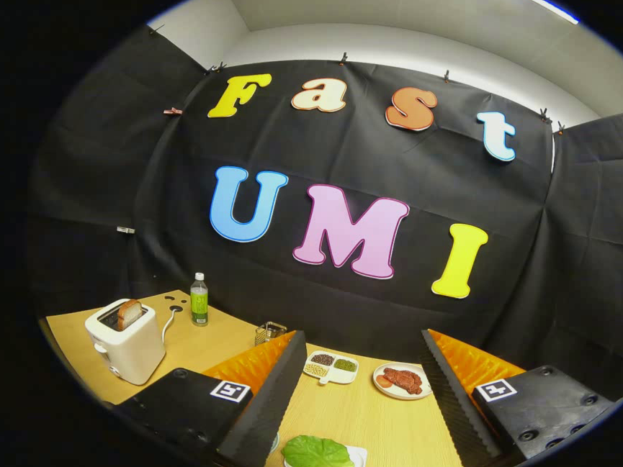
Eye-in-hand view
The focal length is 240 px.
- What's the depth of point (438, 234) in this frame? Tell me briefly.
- About 71.4 centimeters.
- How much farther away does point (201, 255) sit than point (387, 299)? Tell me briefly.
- My estimate is 17.4 centimeters.
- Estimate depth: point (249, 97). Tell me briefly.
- It's about 90.6 centimeters away.
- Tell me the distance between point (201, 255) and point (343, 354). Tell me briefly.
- roughly 70.1 centimeters
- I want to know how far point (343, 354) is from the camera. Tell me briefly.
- I'd estimate 69.0 centimeters.
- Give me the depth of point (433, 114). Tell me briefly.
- Point (433, 114) sits about 72.3 centimeters away.
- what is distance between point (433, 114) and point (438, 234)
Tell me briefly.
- approx 54.8 centimeters
